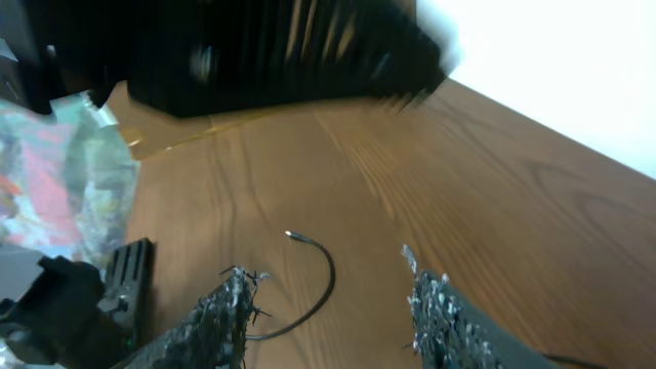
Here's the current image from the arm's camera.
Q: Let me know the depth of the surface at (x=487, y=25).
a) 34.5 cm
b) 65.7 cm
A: b
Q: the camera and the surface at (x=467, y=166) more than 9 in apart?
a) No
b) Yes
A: b
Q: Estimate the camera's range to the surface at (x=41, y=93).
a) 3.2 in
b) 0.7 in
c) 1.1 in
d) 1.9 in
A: a
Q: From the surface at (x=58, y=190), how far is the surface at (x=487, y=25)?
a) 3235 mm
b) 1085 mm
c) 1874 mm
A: b
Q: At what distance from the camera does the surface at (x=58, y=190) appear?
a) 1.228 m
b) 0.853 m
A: b
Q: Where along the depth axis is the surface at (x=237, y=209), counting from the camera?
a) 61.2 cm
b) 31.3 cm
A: a
